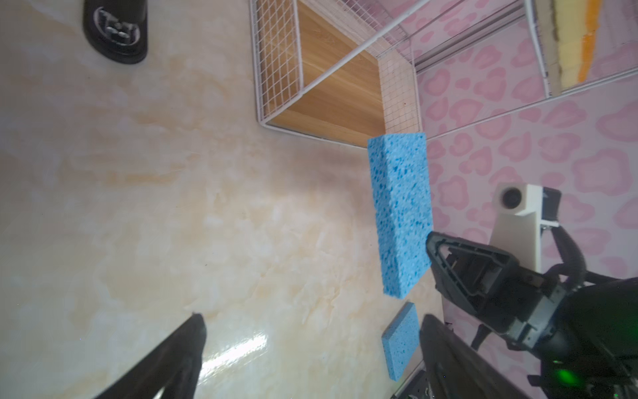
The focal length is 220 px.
Aligning with the light-blue sponge near column 399, row 175. Lateral correction? Vertical correction (millimeters)? A rough figure will do. -> Move the gripper 73 mm to the right and 24 mm up.
Looking down the gripper's axis, how far ahead of the tips is the light-blue sponge near column 399, row 175 (millimeters)? A rough figure will do. -> Approx. 106 mm.
